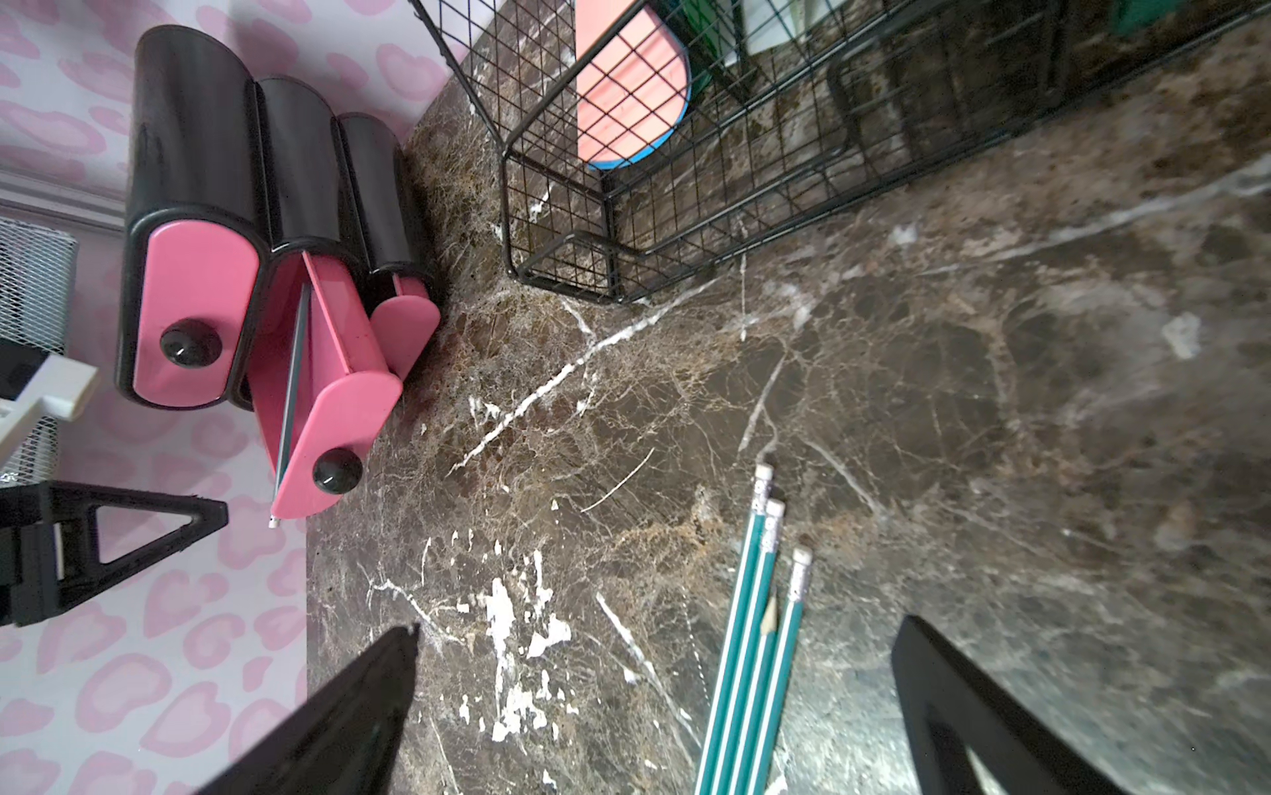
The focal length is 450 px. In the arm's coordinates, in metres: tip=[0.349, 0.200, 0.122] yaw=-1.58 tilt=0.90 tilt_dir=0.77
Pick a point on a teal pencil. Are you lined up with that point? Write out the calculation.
Teal pencil: at (743, 586)
Where the gripper would land if lowered vertically: (828, 566)
Error right in the picture ≈ -0.034 m
Error up in the picture ≈ -0.012 m
Picture right, in the arm's axes = (cos(yaw), sin(yaw)) = (cos(-1.58), sin(-1.58)) = (-0.009, -1.000)
Picture up, in the arm's axes = (-sin(yaw), cos(yaw)) = (1.000, -0.009)
Move = error right × picture right + error up × picture up = -0.034 × (-0.009, -1.000) + (-0.012) × (1.000, -0.009) = (-0.012, 0.034) m
Target = tip + move = (0.349, 0.200) + (-0.012, 0.034) = (0.337, 0.234) m
Distance to move = √((-0.012)² + 0.034²) = 0.036 m
Lined up (within 0.02 m)? 0.036 ≥ 0.02, so no
